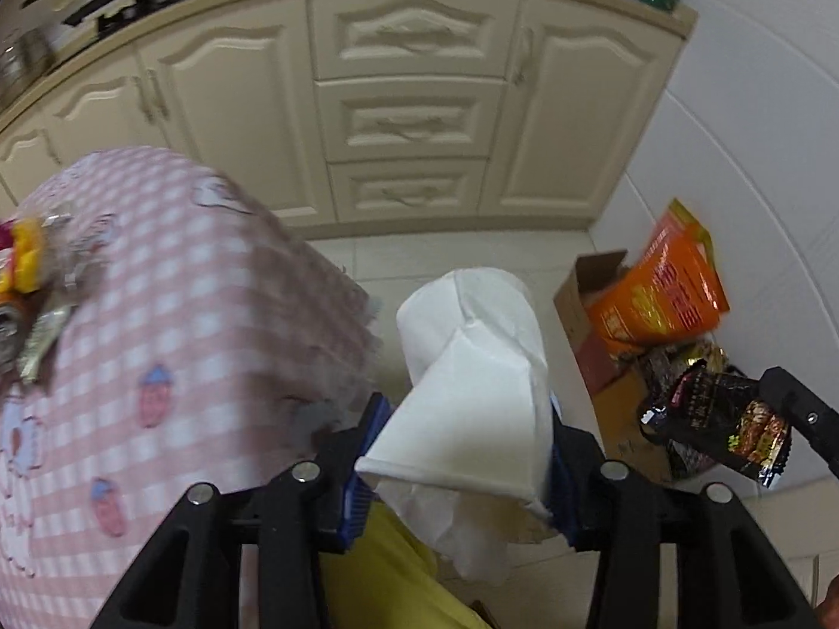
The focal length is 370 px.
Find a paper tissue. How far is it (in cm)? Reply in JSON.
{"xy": [458, 462], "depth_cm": 7.1}
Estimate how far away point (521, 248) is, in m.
1.123
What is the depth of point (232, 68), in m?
0.526
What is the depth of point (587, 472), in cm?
7.3
